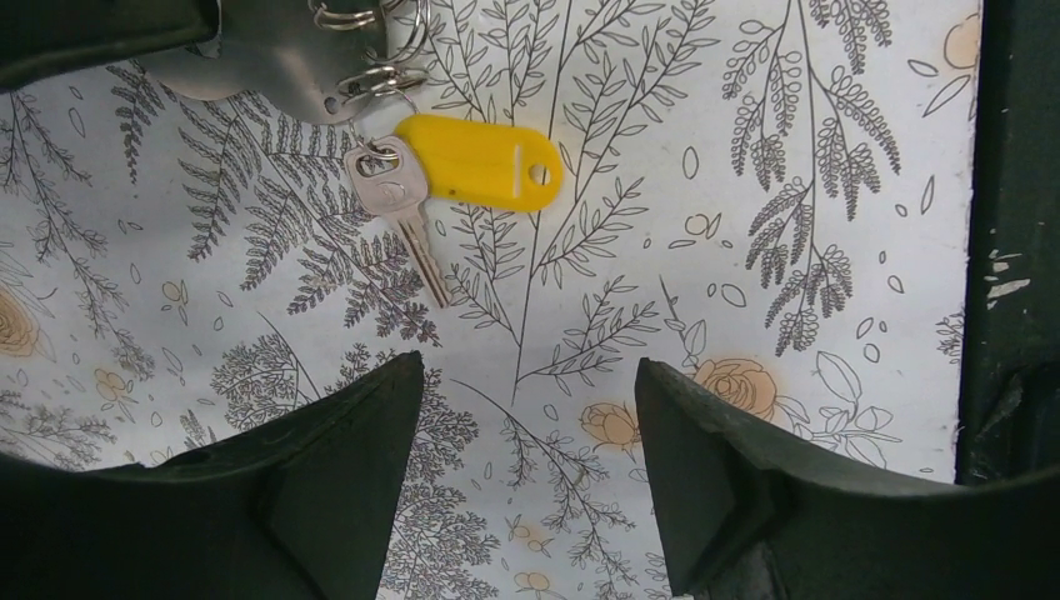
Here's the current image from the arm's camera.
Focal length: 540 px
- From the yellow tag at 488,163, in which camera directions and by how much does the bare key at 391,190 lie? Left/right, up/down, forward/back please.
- Left by 29 millimeters, down by 4 millimeters, forward by 14 millimeters.
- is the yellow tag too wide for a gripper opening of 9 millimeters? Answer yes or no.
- Yes.
